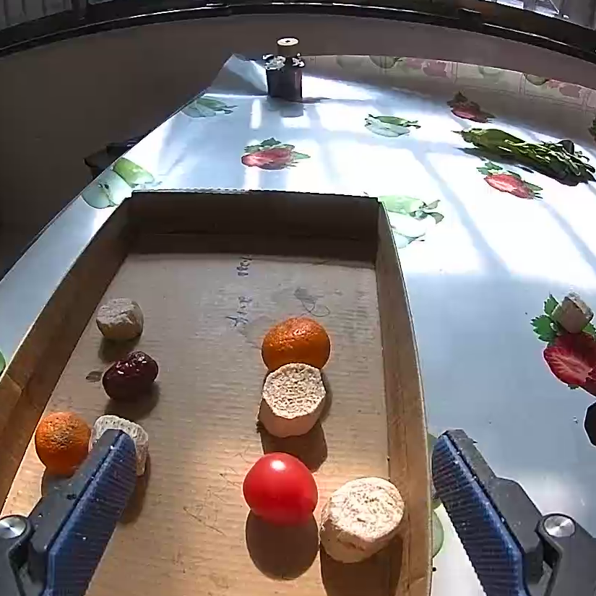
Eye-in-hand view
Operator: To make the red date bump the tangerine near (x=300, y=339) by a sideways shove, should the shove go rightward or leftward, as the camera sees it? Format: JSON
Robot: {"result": "rightward"}
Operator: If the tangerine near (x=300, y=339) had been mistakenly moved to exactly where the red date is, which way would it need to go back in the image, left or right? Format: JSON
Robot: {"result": "right"}
